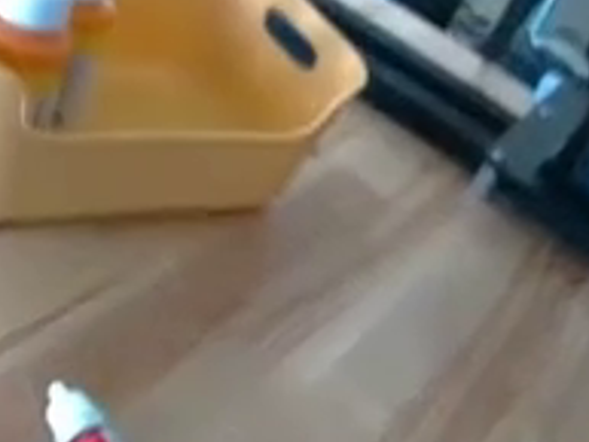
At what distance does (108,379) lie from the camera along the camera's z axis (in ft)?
1.201

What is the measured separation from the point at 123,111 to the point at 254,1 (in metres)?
0.088

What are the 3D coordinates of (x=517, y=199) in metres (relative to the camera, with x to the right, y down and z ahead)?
(0.136, -0.012, 0.601)

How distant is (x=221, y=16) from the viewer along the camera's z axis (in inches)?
21.25

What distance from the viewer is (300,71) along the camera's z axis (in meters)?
0.507

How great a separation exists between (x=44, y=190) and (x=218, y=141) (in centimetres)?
7.6

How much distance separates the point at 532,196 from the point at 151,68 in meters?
0.233

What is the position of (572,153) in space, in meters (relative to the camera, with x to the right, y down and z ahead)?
(0.170, -0.040, 0.603)

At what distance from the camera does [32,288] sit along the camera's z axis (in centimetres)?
39.1

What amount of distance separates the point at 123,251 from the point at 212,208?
0.186 feet

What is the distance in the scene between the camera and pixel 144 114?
0.524m

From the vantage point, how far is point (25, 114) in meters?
0.370

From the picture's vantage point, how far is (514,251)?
1.853ft

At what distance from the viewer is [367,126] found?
620 millimetres

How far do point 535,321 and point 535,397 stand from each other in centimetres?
6.3

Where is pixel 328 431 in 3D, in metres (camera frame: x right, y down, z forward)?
(0.014, 0.084, 0.387)

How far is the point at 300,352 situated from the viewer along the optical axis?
1.381ft

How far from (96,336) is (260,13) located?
217mm
